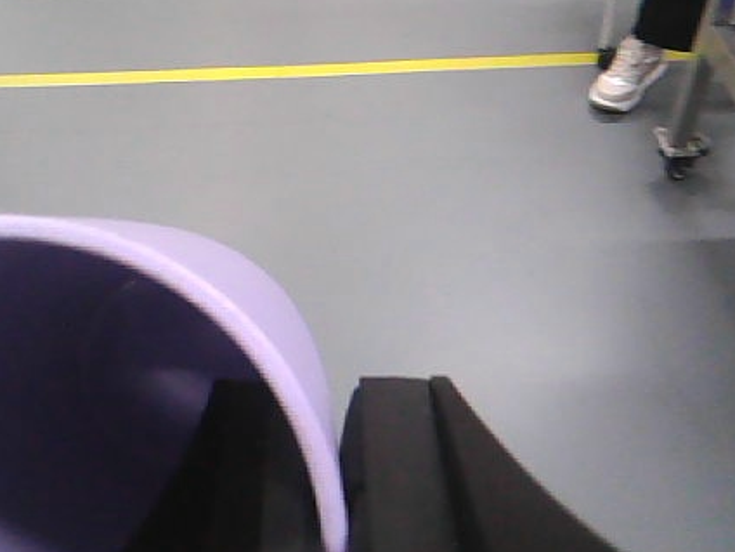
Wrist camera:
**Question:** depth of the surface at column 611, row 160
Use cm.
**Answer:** approximately 194.6 centimeters

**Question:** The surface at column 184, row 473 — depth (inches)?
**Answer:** approximately 3.8 inches

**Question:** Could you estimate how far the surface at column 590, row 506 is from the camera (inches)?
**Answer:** approximately 53.0 inches

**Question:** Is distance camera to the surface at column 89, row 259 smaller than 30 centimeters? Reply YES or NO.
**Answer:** YES

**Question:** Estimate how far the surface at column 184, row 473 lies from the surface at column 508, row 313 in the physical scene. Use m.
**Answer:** approximately 1.551 meters

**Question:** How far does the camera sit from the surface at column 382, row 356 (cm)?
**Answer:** approximately 154.2 centimeters

